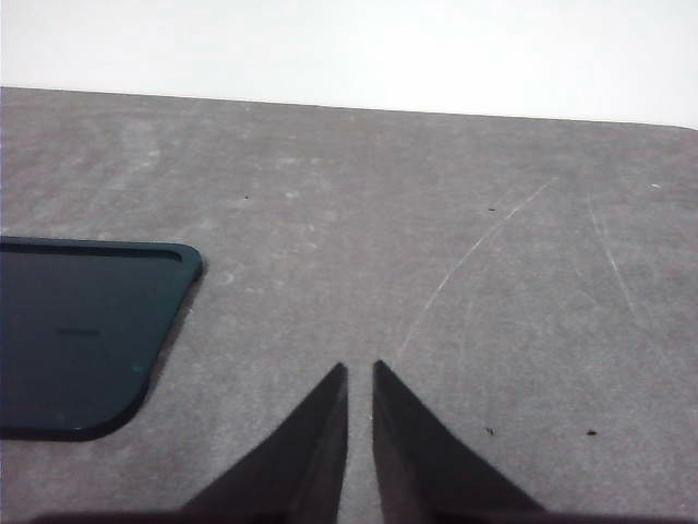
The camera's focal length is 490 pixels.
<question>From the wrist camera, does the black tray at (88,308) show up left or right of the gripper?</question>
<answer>left</answer>
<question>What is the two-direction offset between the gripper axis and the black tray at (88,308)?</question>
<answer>left 166 mm; down 66 mm</answer>
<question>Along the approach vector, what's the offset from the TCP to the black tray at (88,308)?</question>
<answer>170 mm</answer>
